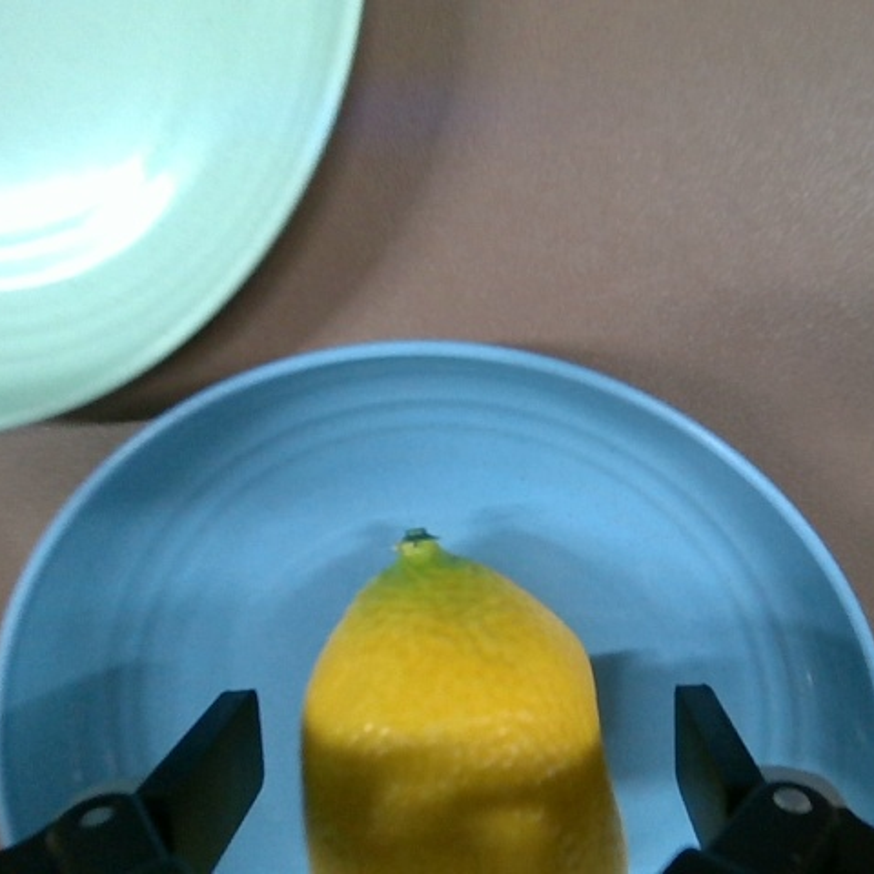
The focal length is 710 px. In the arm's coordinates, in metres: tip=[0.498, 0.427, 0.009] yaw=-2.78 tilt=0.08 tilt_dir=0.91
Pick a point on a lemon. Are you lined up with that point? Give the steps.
Lemon: at (459, 711)
Going straight down, the gripper lands at: (469, 696)
Gap right in the image ≈ 0.004 m
Gap up in the image ≈ 0.021 m, after correcting for the viewing angle (in raw pixels, the point is below the landing spot)
Image right, in the arm's axes = (cos(yaw), sin(yaw)) = (cos(-2.78), sin(-2.78)) = (-0.935, -0.354)
Image up, in the arm's axes = (-sin(yaw), cos(yaw)) = (0.354, -0.935)
Move = gap right * image right + gap up * image up = 0.004 * (-0.935, -0.354) + 0.021 * (0.354, -0.935) = (0.004, -0.021) m
New position = tip + move = (0.498, 0.427) + (0.004, -0.021) = (0.502, 0.406) m
Distance to move = sqrt(0.004^2 + (-0.021)^2) = 0.021 m
Lined up (within 0.02 m)? 0.021 >= 0.02, so no
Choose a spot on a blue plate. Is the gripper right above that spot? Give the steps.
Blue plate: at (658, 528)
Going straight down, the gripper lands at: (469, 696)
Gap right in the image ≈ 0.042 m
Gap up in the image ≈ 0.041 m
Image right, in the arm's axes = (cos(yaw), sin(yaw)) = (cos(-2.78), sin(-2.78)) = (-0.935, -0.354)
Image up, in the arm's axes = (-sin(yaw), cos(yaw)) = (0.354, -0.935)
Move = gap right * image right + gap up * image up = 0.042 * (-0.935, -0.354) + 0.041 * (0.354, -0.935) = (-0.025, -0.053) m
New position = tip + move = (0.498, 0.427) + (-0.025, -0.053) = (0.473, 0.374) m
Distance to move = sqrt((-0.025)^2 + (-0.053)^2) = 0.059 m
Lined up (within 0.02 m)? 0.059 >= 0.02, so no
